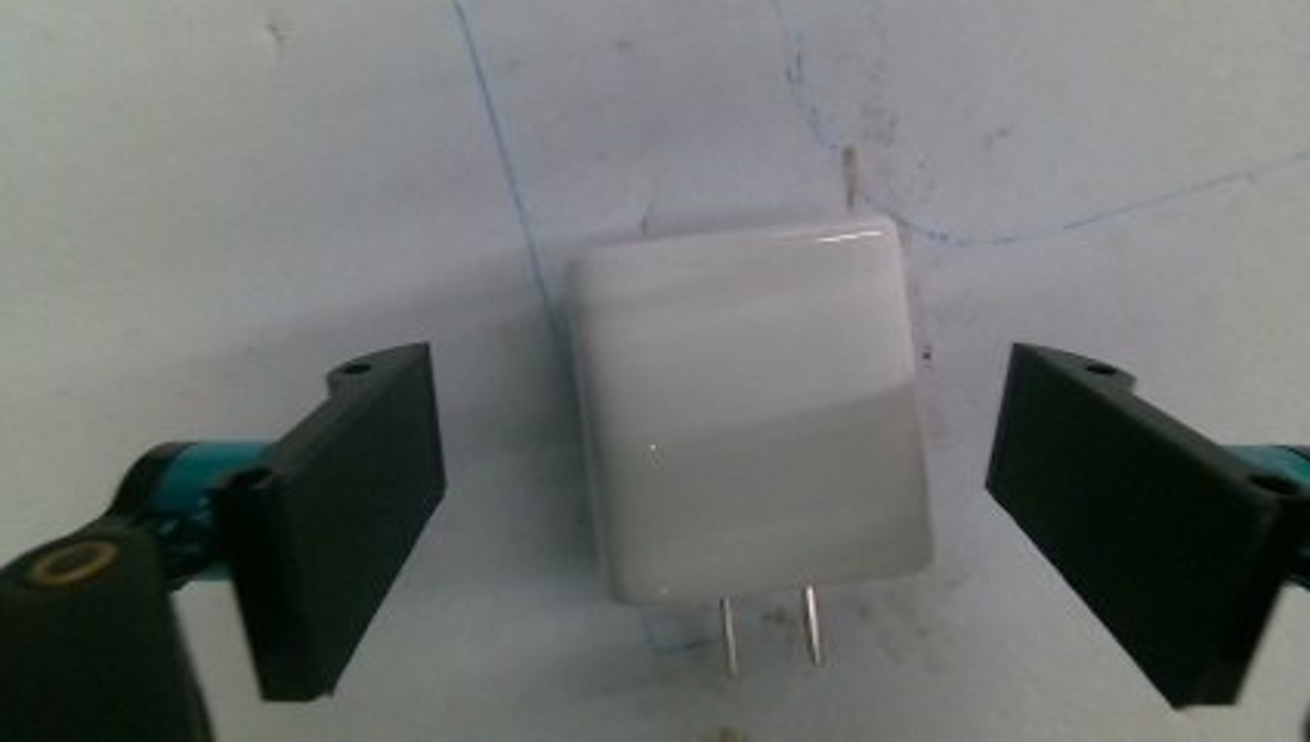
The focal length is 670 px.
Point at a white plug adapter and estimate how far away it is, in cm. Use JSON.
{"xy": [752, 406], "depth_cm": 9.1}
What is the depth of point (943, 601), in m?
0.116
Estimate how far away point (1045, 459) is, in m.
0.085
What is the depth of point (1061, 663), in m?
0.115
